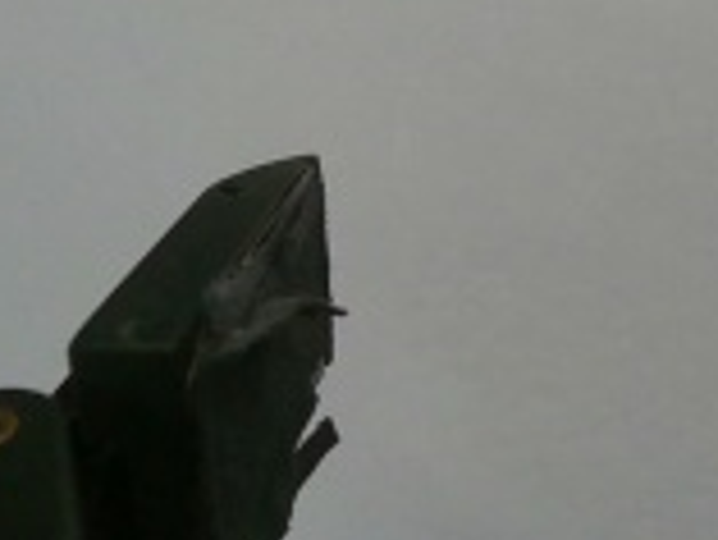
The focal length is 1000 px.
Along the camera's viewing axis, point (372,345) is 22.8cm out.
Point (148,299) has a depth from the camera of 8.1cm.
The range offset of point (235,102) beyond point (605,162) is 3.7cm.
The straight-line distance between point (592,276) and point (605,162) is 3.1cm.
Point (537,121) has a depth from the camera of 24.4cm.
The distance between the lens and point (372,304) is 23.3cm.
